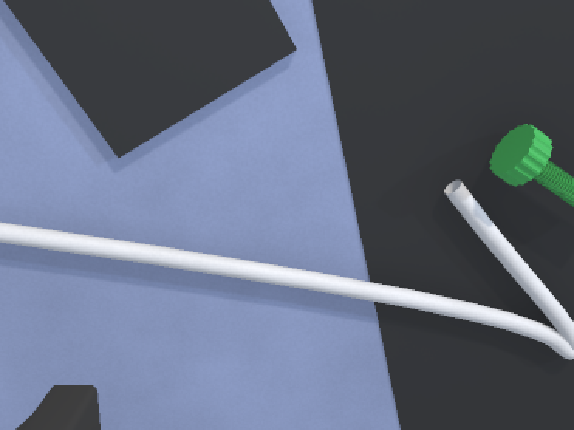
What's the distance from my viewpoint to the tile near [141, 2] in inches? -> 5.8 in
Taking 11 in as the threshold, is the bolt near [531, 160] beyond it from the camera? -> no
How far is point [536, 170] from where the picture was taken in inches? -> 6.3 in
